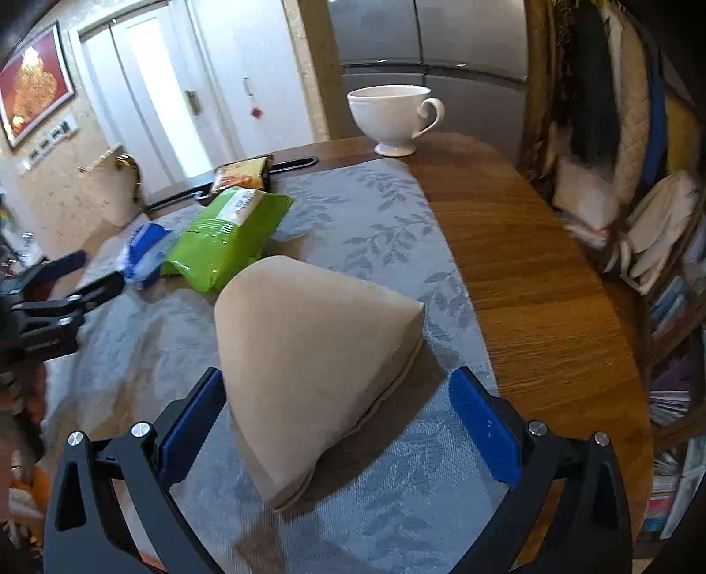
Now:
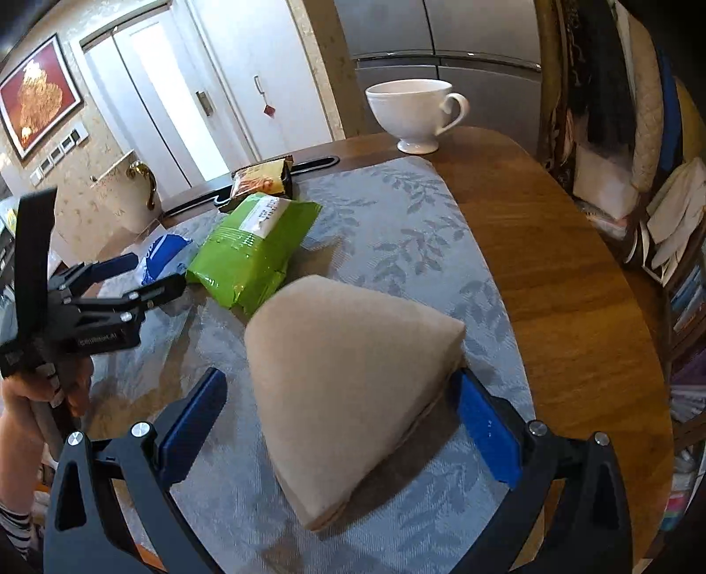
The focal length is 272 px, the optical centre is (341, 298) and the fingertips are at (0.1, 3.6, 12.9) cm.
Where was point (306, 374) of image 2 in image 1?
[272, 349]
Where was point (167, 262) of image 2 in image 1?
[146, 250]
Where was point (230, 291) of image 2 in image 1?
[207, 276]
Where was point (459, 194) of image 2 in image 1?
[432, 195]
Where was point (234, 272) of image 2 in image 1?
[210, 259]
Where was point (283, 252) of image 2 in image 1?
[257, 240]
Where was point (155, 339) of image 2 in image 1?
[131, 327]
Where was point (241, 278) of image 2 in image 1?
[216, 264]
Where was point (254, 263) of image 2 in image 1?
[230, 250]
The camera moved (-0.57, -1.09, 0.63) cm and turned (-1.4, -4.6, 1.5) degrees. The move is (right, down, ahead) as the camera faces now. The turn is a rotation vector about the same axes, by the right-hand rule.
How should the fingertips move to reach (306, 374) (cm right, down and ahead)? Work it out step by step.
Match in image 1: (272, 349)
Lens distortion: small
Without the rotation = (272, 349) rotated by (1.4, 4.6, -1.5) degrees = (296, 343)
Shift in y = 343 - 374 = -31 px
Pixels from centre = 343 - 298 = 45 px
Depth = (focal length * move down - pixels from centre * move ahead) / shift = (272 * (-1.09) - 45 * 0.63) / (-31) = (-296.48 - 28.35) / (-31) = -324.83 / (-31) = 10.5 cm
Right of the camera = (x - centre x) * depth / focal length = (306 - 341) * 10.5 / 272 = -1.4 cm
Down from the camera = (y - centre y) * depth / focal length = (374 - 298) * 10.5 / 272 = 2.9 cm
Offset = (right, down, depth) - fingertips = (-1.4, 2.9, 10.5) - (0.1, 3.6, 12.9) = (-1.5, -0.7, -2.4) cm
If I closed now, would that point be between the fingertips? maybe
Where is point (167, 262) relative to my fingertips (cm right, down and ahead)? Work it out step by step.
Match in image 1: (146, 250)
Lens distortion: too large to triangulate
Depth: about 18.1 cm
Right of the camera: about -13.7 cm
Down from the camera: about -2.8 cm
Offset = (right, down, depth) - fingertips = (-13.7, -2.8, 18.1) - (0.1, 3.6, 12.9) = (-13.8, -6.4, 5.2) cm
If I closed now, would that point be between the fingertips? no
